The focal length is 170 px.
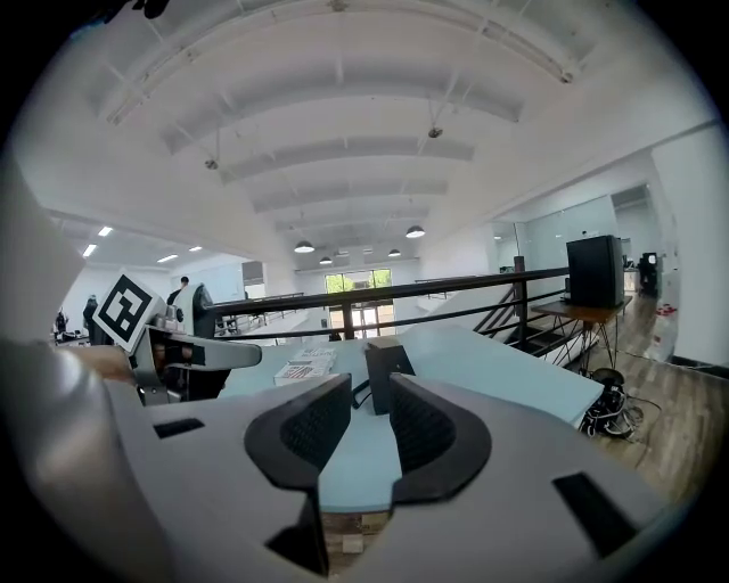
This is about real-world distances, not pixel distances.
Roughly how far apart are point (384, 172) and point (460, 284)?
12.209ft

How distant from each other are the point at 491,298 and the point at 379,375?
2.980m

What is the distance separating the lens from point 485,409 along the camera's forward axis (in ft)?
0.187

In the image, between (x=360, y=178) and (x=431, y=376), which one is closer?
(x=431, y=376)

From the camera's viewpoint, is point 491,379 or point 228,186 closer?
point 491,379

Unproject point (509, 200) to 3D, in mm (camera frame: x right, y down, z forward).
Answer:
(2674, -1671, 2454)

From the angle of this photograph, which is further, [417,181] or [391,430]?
[417,181]

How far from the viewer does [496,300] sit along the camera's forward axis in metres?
2.554

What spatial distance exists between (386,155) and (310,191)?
6.831 ft

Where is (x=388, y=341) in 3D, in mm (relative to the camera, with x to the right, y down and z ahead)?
(95, 217, 713)

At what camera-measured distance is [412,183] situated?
13.086 ft

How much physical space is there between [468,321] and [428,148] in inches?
137.58

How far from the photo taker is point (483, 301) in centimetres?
252.4

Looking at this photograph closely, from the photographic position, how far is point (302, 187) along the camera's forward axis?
3740mm

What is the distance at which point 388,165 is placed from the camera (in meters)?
3.374

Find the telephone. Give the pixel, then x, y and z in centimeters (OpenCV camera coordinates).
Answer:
(384, 366), at (4.9, 20.7, 44.6)

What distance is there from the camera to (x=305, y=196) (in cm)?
407.9

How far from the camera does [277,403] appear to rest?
2.49 inches
